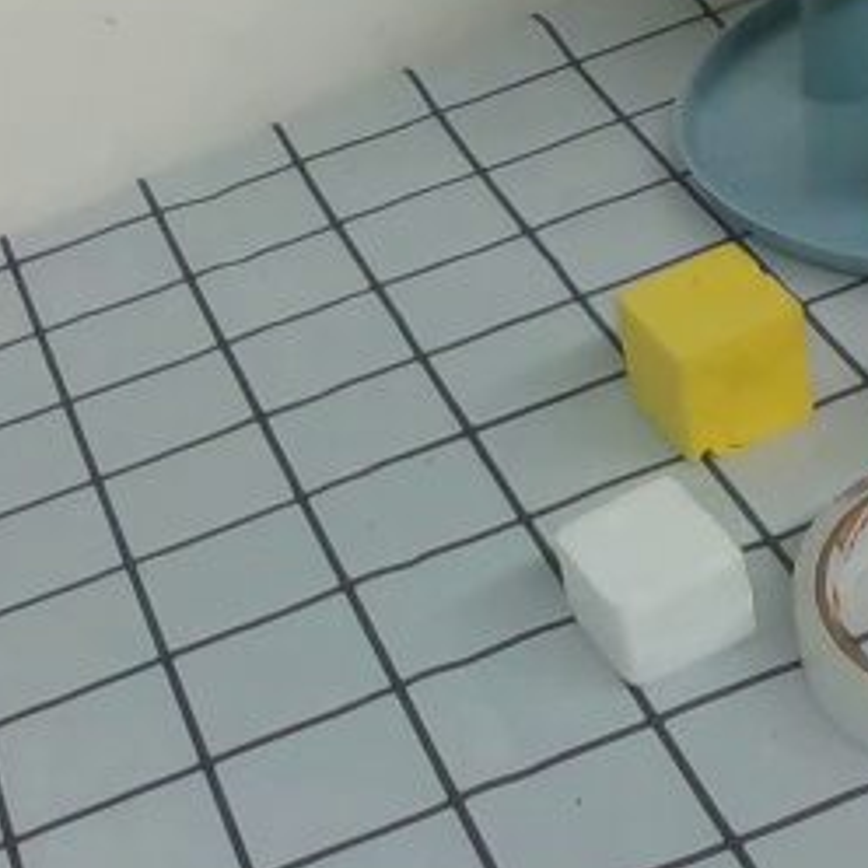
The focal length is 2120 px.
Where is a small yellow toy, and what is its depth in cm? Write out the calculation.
Position in the image: (712, 327)
Opposite edges: (683, 265), (752, 437)
Apparent span = √((752 - 683)² + (437 - 265)²) = 185 px
Physical span ≈ 4.7 cm
Depth = focal length · physical span / apparent span = 2120 · 4.7 / 185 = 53.9 cm
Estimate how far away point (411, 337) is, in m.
0.610
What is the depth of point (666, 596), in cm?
47.2
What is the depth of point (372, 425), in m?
0.583
